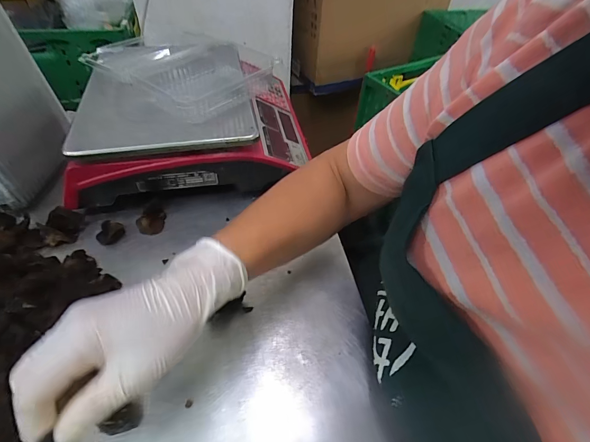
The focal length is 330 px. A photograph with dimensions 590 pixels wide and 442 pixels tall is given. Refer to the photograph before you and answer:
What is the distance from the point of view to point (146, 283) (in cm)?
22.1

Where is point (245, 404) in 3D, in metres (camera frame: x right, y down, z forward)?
(-0.046, 0.168, 0.298)

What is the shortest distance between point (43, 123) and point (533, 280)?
596 mm

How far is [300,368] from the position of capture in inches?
12.58

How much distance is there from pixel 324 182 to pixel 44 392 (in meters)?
0.25

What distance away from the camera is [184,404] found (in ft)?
0.97

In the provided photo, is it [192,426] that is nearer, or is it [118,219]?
[192,426]

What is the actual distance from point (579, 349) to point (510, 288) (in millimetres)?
35

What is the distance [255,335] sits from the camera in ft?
1.11

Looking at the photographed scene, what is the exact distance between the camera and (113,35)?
100.5 cm

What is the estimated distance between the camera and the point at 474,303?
179 millimetres

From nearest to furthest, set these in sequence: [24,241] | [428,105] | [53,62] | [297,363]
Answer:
[428,105]
[297,363]
[24,241]
[53,62]

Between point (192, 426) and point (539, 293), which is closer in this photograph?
point (539, 293)

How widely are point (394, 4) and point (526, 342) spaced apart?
1.35 m

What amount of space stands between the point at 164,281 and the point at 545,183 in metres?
0.23

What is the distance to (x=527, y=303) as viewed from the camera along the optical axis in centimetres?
15.9

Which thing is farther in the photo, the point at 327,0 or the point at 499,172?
the point at 327,0

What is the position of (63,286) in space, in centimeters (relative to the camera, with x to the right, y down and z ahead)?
(-23.9, 6.8, 33.8)

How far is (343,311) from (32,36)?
3.956ft

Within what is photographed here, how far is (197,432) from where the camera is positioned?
11.13 inches

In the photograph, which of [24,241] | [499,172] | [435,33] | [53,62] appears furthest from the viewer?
[435,33]

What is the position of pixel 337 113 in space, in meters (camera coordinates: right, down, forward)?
(0.208, -0.526, 1.598)

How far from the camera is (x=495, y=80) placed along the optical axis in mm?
182
